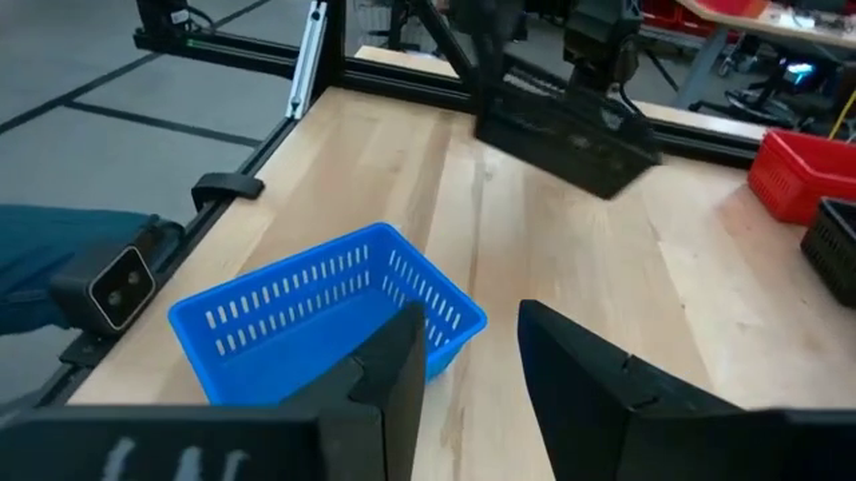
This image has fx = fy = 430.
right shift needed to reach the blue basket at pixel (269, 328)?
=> no
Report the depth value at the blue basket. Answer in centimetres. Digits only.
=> 29.0
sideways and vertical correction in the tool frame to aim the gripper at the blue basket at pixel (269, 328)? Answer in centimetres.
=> left 12.0, down 10.0
